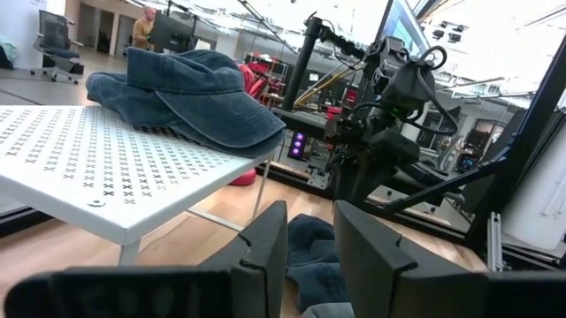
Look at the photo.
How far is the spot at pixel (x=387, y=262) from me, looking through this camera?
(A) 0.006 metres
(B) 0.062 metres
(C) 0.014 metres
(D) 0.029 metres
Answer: (B) 0.062 metres
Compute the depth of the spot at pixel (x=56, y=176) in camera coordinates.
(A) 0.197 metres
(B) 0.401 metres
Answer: (A) 0.197 metres
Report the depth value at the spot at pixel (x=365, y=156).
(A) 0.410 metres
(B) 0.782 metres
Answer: (A) 0.410 metres
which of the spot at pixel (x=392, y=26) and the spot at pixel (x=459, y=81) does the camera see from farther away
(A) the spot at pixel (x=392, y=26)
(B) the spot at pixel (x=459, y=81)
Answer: (B) the spot at pixel (x=459, y=81)
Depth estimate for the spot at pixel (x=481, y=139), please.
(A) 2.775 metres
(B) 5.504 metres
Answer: (A) 2.775 metres
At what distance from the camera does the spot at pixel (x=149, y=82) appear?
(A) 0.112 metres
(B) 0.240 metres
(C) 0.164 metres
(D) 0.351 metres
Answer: (D) 0.351 metres
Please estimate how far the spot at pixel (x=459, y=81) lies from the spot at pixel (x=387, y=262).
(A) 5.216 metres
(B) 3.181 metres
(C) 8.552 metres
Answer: (B) 3.181 metres
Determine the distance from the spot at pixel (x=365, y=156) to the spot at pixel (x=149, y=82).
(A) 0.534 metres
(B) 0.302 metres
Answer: (B) 0.302 metres
